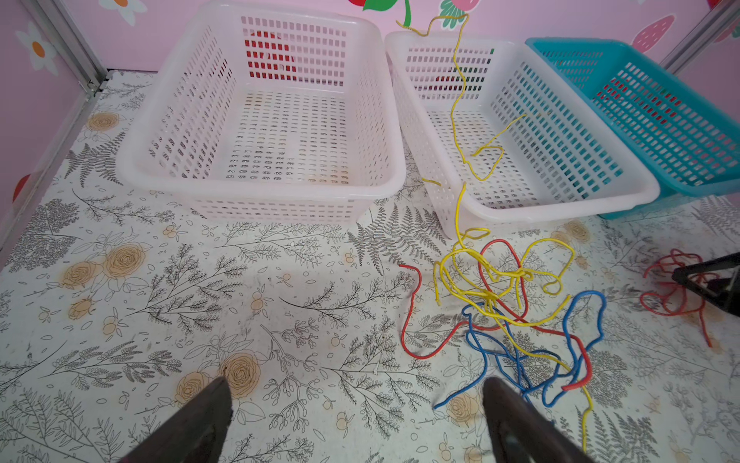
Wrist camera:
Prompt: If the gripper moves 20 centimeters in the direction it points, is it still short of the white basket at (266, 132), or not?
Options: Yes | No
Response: Yes

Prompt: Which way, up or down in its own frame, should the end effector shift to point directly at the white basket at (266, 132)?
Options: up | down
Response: up

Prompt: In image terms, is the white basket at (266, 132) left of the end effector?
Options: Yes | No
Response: Yes

